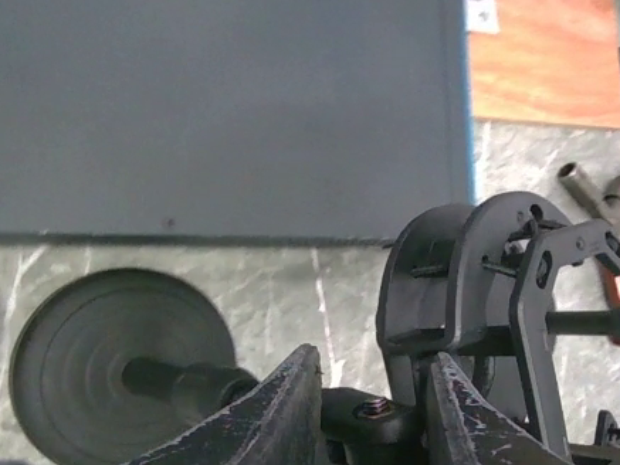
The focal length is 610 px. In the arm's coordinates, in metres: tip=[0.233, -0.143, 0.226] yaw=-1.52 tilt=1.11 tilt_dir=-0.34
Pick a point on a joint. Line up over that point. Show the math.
Joint: pixel (378, 421)
Going straight down, the gripper lands at: (143, 349)
Offset right in the image ≈ -0.006 m (measured parallel to the ground, though from here the point appears right of the landing spot)
Offset up in the image ≈ -0.014 m
Image right, in the arm's axes = (cos(yaw), sin(yaw)) = (cos(-1.52), sin(-1.52)) = (0.051, -0.999)
Image up, in the arm's axes = (-sin(yaw), cos(yaw)) = (0.999, 0.051)
Move = offset right · image right + offset up · image up = -0.006 · (0.051, -0.999) + (-0.014) · (0.999, 0.051) = (-0.014, 0.005) m
Goal = tip + move = (0.233, -0.143) + (-0.014, 0.005) = (0.219, -0.138) m
Distance to move = √((-0.014)² + 0.005²) = 0.015 m
Lined up to begin with (within 0.02 m)? 0.015 < 0.02, so yes
